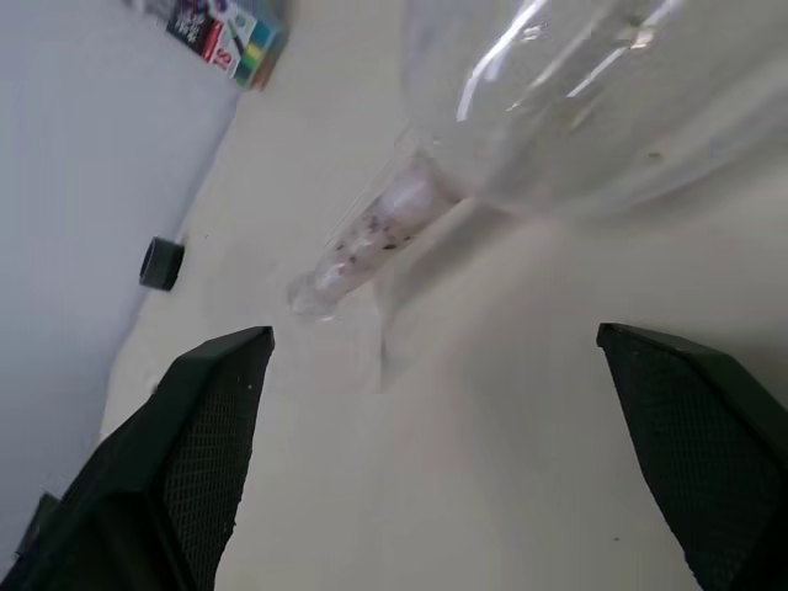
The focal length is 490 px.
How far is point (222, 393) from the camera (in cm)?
7.5
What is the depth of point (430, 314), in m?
0.161
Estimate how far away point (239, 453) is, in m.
0.082
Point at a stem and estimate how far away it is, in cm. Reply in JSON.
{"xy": [371, 235], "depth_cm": 14.3}
